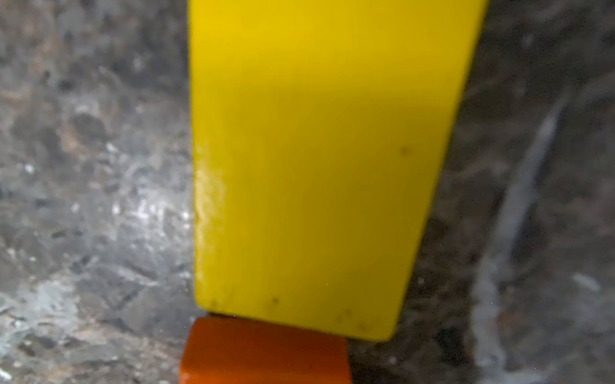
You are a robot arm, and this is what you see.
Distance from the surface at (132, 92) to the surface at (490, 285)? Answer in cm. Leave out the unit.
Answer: 6.5
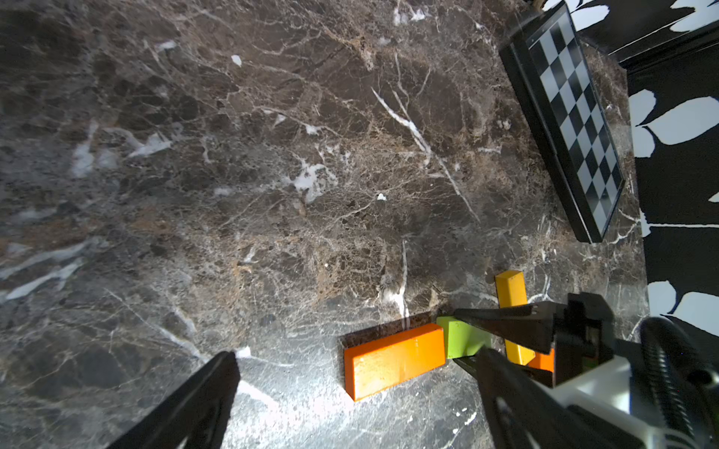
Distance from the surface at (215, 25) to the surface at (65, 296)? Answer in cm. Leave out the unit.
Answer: 16.1
